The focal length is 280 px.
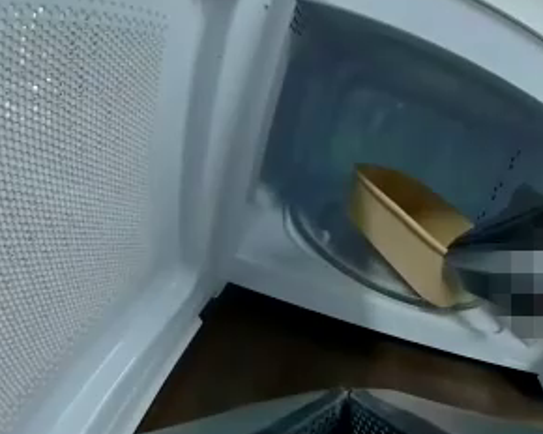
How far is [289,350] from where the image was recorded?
0.691 ft

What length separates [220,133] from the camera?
0.491ft

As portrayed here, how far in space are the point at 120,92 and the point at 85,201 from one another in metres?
0.036

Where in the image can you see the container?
[409, 232]

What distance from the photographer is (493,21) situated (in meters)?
0.103

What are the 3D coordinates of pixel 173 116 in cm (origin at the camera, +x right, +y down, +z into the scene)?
(-4.2, -4.2, 11.9)

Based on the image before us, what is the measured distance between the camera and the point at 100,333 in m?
0.114

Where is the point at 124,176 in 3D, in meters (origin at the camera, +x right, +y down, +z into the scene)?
(-0.055, -0.015, 0.106)

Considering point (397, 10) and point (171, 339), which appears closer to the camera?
point (397, 10)

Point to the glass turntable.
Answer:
[324,232]

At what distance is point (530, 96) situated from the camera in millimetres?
109

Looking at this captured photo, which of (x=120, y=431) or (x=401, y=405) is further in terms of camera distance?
(x=120, y=431)

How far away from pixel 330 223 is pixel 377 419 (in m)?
0.243

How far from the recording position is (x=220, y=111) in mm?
141

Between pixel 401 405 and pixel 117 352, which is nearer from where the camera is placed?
pixel 401 405

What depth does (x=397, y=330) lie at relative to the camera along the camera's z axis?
20.6cm

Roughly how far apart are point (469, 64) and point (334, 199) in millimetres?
252

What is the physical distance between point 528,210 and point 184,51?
197mm

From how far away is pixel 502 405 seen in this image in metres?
0.170
